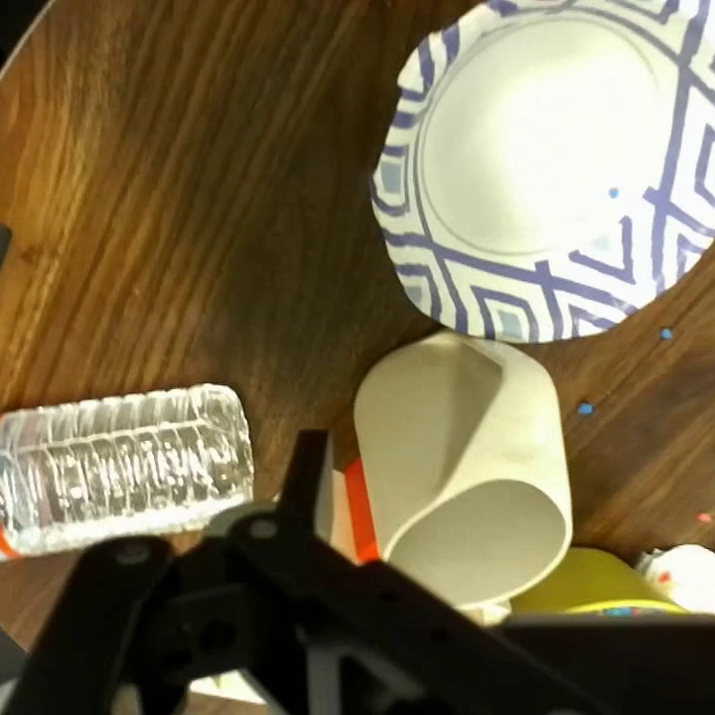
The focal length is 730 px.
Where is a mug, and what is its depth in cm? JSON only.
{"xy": [439, 446], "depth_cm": 28.3}
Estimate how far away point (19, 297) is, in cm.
30.6
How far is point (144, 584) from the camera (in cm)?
10.1
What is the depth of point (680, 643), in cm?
9.2
